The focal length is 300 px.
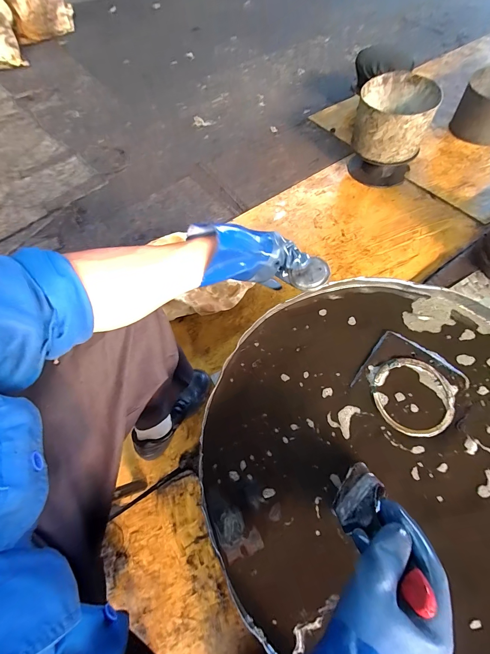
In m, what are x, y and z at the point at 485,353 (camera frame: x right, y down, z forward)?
(0.400, 0.044, 0.496)

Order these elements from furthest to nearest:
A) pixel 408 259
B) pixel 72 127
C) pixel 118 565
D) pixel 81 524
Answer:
pixel 72 127 → pixel 408 259 → pixel 118 565 → pixel 81 524

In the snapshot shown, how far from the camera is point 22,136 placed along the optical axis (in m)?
1.50

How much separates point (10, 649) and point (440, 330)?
0.62m

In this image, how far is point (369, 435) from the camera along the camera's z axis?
44.3 centimetres

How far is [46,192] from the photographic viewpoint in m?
1.35

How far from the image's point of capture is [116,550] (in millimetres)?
722

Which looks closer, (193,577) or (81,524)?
(81,524)

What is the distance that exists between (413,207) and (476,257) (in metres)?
0.34

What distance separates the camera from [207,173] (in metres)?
1.40

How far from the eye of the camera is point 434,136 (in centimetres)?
142.4

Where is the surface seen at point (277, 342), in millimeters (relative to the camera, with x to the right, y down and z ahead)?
(58, 27, 525)

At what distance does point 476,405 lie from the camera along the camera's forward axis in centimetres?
45.4

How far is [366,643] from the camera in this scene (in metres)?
0.22

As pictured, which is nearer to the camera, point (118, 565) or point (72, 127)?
point (118, 565)

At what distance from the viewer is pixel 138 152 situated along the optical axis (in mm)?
1445

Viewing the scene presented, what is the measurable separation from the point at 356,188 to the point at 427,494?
1249mm

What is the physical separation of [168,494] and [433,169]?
1.63 m

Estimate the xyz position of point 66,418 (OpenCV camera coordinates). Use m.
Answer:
(-0.243, 0.125, 0.407)

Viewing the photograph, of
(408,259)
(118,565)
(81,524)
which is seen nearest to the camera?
(81,524)

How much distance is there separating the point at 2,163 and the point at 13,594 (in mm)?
1879

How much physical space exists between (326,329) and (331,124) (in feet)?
4.85

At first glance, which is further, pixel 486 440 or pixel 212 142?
pixel 212 142
